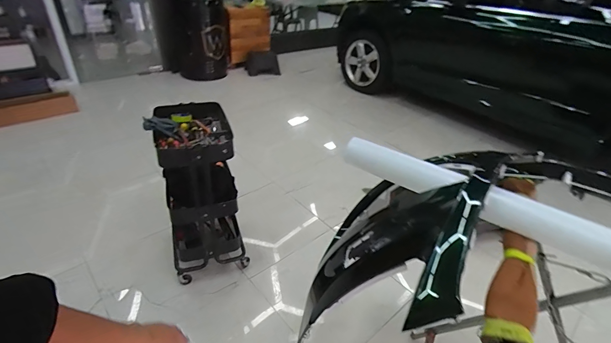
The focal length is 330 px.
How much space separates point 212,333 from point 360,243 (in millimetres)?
972

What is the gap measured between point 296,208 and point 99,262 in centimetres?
121.3

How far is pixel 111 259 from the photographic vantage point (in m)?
1.73

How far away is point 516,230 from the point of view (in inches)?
30.45

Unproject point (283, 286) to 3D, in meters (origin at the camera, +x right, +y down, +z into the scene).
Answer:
(-0.115, 0.594, 1.716)

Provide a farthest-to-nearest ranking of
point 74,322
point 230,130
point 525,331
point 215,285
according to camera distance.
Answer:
1. point 215,285
2. point 230,130
3. point 525,331
4. point 74,322

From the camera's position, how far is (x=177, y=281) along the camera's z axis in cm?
162.2

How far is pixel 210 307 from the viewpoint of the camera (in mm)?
1585

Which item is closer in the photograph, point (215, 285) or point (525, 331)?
point (525, 331)

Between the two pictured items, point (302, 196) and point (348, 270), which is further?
point (302, 196)

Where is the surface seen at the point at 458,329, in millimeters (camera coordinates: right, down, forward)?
(633, 654, 1371)

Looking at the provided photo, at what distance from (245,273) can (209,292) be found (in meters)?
0.20

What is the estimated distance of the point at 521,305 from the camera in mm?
589

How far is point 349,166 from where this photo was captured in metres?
2.27

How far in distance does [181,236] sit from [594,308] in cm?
213.1

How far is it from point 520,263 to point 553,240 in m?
0.17

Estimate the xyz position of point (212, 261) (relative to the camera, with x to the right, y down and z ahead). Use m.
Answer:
(-0.468, 0.452, 1.662)

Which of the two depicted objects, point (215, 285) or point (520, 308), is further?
point (215, 285)

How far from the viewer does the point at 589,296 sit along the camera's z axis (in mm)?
1019

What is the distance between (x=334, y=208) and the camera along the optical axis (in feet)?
7.49

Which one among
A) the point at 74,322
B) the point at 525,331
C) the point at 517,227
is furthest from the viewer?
the point at 517,227

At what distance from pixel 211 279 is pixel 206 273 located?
0.04 meters

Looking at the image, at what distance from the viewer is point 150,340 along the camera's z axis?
51.1cm
